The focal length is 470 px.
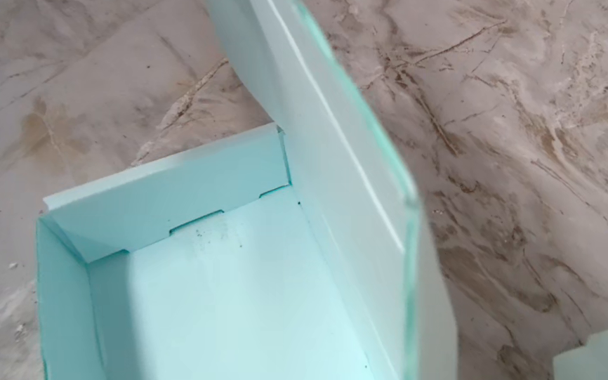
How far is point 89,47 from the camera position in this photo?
14.15 inches

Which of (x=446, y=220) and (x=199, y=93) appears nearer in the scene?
(x=446, y=220)

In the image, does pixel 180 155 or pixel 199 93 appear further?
pixel 199 93

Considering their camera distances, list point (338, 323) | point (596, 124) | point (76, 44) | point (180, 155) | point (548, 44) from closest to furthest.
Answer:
1. point (338, 323)
2. point (180, 155)
3. point (596, 124)
4. point (548, 44)
5. point (76, 44)

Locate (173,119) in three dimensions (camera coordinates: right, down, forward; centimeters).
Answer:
(-7.3, -4.1, 31.4)

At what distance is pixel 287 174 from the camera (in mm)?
259

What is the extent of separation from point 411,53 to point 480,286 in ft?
0.563

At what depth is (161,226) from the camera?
0.257 meters

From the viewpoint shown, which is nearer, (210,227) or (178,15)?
(210,227)

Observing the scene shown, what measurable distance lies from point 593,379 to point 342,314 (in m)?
0.110

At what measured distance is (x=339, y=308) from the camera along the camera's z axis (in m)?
0.225

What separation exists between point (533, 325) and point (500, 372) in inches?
1.08

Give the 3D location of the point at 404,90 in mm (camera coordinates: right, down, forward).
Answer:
(67, -62, 308)

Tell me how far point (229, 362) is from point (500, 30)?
0.913 feet

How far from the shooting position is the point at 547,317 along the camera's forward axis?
0.212m

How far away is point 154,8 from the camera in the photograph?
38.0 cm

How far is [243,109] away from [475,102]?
0.487ft

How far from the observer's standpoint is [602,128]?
27.1 cm

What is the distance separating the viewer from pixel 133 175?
239 millimetres

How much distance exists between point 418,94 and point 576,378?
0.618ft

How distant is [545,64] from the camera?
30.8cm

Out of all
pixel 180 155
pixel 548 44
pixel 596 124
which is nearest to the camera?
pixel 180 155

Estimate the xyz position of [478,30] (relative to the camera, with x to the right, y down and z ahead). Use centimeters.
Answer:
(13.2, -11.4, 33.6)
